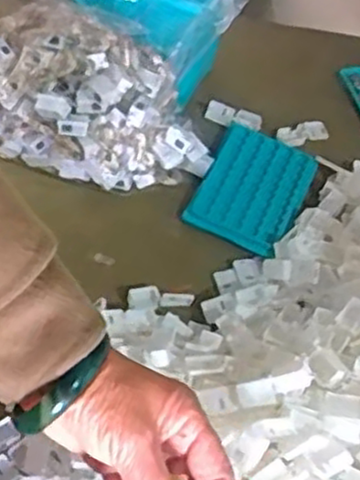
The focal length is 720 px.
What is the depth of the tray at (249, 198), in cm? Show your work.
Endpoints: (276, 139), (229, 242)
True span ~ 10.6 cm
Span in pixels = sqrt((276 - 229)**2 + (242 - 139)**2) = 113 px
Distance = focal length * true span / span in pixels = 720 * 10.6 / 113 = 67.5 cm
